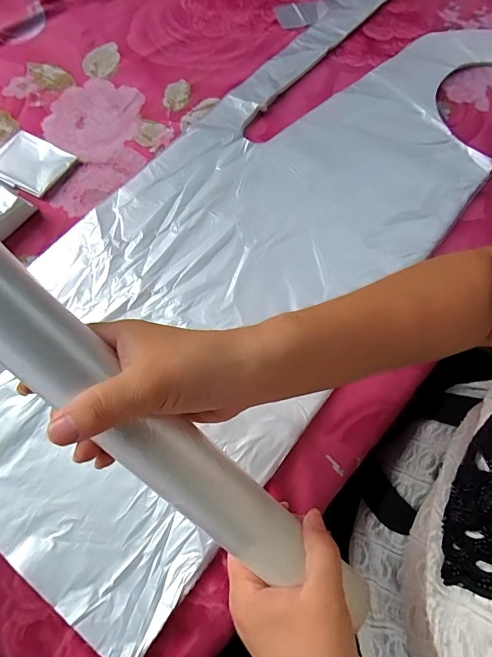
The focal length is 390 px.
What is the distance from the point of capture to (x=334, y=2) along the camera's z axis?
525 millimetres

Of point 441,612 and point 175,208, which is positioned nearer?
point 441,612

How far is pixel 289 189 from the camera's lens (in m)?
0.439

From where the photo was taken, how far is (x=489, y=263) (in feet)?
0.875

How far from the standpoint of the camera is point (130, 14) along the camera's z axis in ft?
1.737

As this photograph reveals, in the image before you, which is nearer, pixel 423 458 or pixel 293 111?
pixel 423 458

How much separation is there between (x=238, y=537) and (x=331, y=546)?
2.17 inches

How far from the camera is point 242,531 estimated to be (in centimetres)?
22.7

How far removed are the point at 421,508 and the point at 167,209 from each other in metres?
0.376

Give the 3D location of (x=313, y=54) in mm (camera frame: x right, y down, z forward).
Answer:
(92, -359, 504)

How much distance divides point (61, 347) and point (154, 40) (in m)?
0.496

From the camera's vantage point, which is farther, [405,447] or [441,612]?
[405,447]

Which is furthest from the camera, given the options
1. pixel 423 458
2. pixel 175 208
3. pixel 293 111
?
pixel 293 111

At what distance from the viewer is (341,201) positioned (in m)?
0.435

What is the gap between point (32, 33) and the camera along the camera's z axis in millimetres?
517

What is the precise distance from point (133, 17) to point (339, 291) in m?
0.467

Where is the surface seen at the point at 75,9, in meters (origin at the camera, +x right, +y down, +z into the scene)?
(-0.223, -0.424, 0.533)

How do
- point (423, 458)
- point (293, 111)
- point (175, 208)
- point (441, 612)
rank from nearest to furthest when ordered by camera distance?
point (441, 612) < point (423, 458) < point (175, 208) < point (293, 111)

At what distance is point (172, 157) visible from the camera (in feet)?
1.470

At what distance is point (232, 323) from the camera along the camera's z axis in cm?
38.8

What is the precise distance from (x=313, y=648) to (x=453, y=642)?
7.2 cm

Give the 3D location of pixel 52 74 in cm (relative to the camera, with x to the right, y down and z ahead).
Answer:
(-23.6, -31.4, 49.8)

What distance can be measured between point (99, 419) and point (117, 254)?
0.258 meters
